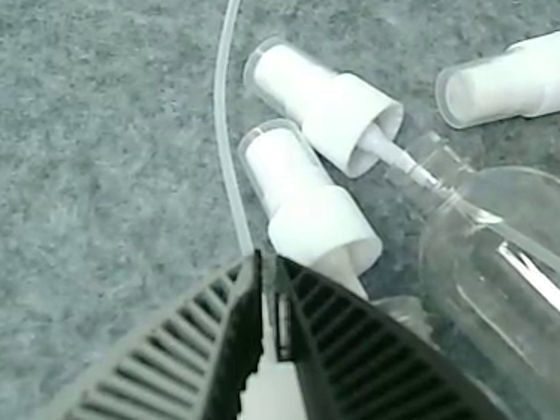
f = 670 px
pixel (x=190, y=334) z distance from camera = 4.3 in
Euclidean pixel (x=210, y=401)–pixel (x=279, y=383) = 1.6 in
distance from camera to pixel (x=190, y=187) = 6.7 in
depth at pixel (x=210, y=401) = 3.7 in
pixel (x=279, y=383) depth estimate = 5.2 in
